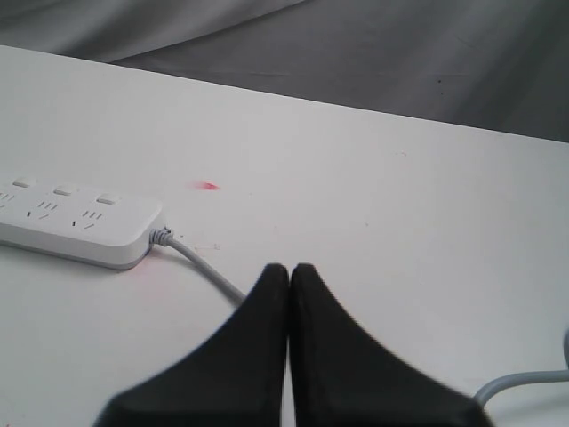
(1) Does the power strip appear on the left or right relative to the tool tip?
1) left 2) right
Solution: 1) left
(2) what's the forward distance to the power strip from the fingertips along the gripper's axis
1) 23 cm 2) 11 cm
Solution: 1) 23 cm
